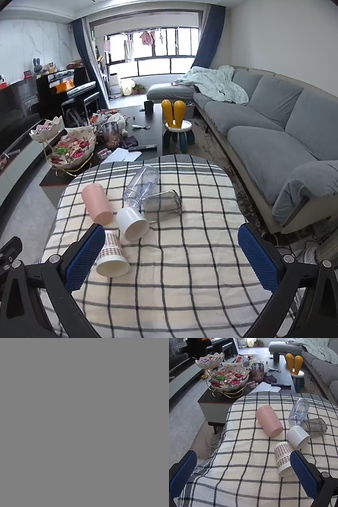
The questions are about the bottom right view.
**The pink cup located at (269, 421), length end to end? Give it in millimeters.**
Approx. 123 mm.

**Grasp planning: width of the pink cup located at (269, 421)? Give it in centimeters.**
Approx. 7.0 cm.

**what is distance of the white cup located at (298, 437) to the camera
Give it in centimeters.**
Approx. 32.4 cm.

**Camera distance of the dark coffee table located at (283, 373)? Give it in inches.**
Approx. 38.4 in.

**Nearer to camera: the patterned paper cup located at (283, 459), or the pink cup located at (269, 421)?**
The patterned paper cup.

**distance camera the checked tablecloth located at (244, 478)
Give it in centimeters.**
Approx. 31.0 cm.

